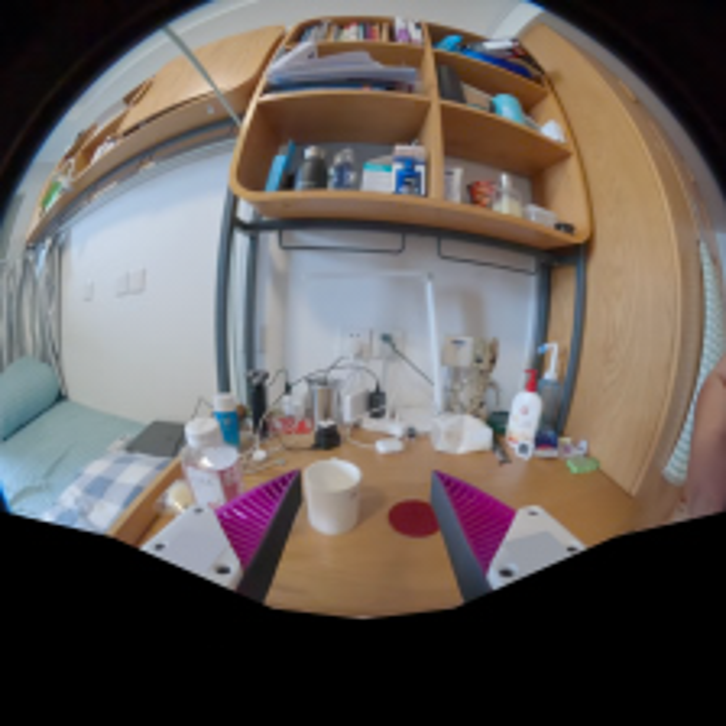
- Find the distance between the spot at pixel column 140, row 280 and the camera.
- About 712 millimeters
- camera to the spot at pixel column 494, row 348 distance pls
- About 620 millimeters
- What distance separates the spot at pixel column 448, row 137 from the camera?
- About 539 millimeters
